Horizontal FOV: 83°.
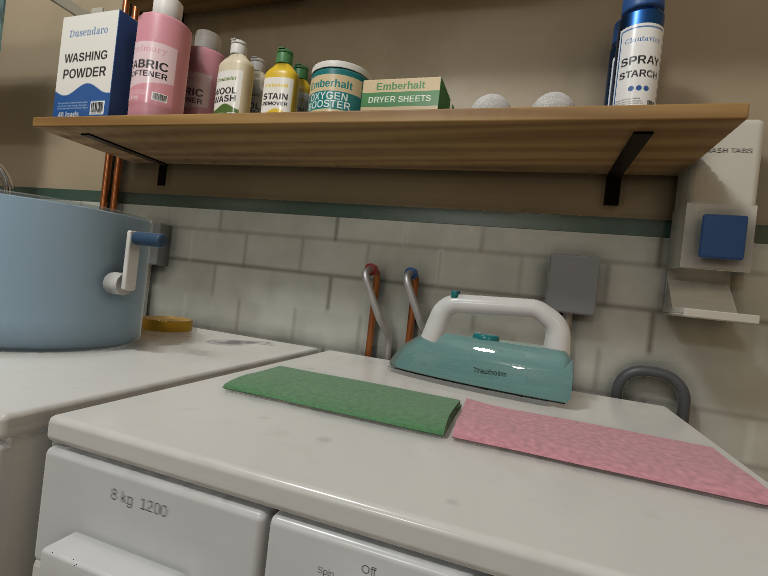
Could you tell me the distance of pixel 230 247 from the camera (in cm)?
100.7

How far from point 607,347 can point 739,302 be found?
0.208m

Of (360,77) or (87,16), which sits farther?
(87,16)

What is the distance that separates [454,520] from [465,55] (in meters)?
0.845

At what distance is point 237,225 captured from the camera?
3.291ft

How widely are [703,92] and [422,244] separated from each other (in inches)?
21.00

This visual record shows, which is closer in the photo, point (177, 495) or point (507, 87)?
point (177, 495)

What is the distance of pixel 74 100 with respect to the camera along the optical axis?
2.906 feet

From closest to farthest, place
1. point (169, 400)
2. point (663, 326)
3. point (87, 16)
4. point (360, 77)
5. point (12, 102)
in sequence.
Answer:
point (169, 400), point (663, 326), point (360, 77), point (87, 16), point (12, 102)

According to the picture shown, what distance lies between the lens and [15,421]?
36.2 cm

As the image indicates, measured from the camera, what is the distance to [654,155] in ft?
2.146

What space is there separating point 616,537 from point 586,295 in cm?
52.5

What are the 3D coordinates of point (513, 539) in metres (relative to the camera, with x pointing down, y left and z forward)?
(0.147, -0.076, 0.255)

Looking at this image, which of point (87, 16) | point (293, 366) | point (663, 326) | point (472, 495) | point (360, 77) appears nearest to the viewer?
point (472, 495)

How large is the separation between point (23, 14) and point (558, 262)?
5.279 ft

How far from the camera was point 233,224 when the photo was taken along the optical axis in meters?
1.007

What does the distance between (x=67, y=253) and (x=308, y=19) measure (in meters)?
0.714

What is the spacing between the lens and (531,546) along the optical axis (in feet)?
0.821

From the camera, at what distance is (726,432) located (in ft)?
2.300

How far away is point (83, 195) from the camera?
45.43 inches

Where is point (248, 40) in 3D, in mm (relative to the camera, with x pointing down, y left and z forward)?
(-574, 314, 1013)

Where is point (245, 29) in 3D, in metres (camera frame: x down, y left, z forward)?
(-0.601, 0.322, 1.017)
